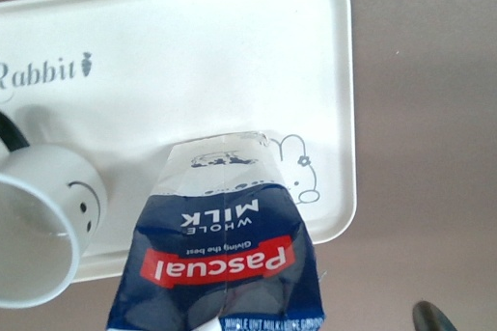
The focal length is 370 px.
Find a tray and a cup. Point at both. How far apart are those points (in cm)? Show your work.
Tray: pixel (119, 73), depth ≈ 27.3 cm
Cup: pixel (22, 216), depth ≈ 29.9 cm
Gap in the image plane ≈ 13.8 cm
Depth gap = 29.9 − 27.3 = 2.6 cm
Straight-line distance = √(gap in the image plane² + depth gap²) = √(13.8² + 2.6²) = 14.0 cm
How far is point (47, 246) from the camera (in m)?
0.293
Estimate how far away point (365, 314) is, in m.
0.384
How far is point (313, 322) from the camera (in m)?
0.104
